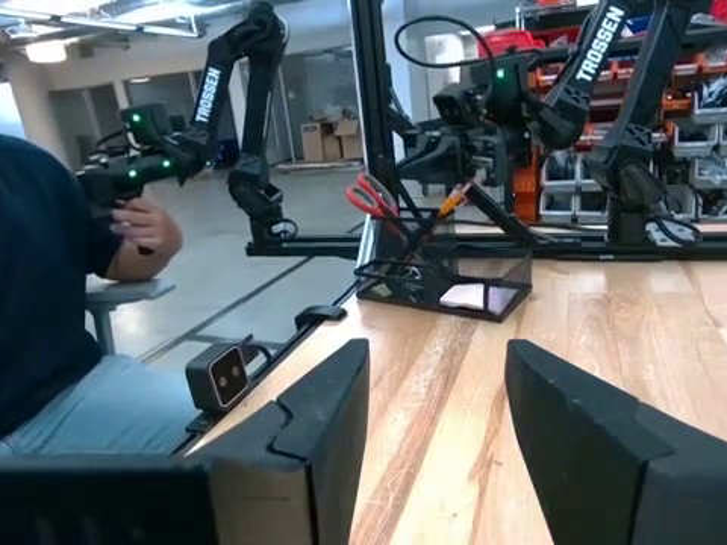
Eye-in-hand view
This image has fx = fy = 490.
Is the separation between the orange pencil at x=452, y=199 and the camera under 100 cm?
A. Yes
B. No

A

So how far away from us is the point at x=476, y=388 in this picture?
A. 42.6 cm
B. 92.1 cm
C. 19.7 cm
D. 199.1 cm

A

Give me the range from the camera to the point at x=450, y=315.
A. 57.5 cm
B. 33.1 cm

A

